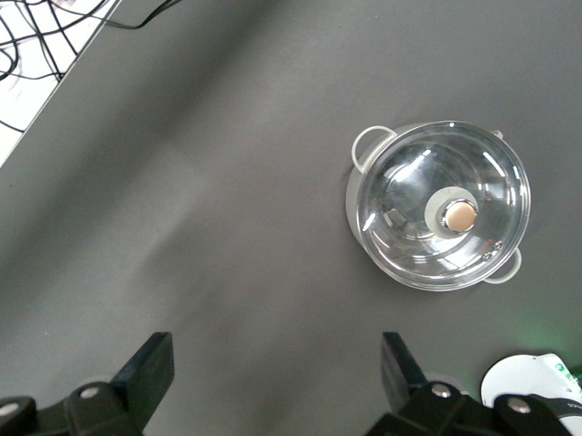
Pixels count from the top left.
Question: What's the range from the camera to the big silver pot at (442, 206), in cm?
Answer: 44.6 cm

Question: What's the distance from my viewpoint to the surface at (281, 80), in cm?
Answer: 59.4 cm

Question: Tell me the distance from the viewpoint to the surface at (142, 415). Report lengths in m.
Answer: 0.122 m

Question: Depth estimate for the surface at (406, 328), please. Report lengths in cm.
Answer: 66.5 cm

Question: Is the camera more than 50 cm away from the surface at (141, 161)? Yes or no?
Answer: yes

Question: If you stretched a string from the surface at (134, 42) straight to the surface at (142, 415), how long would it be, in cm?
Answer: 63.1 cm

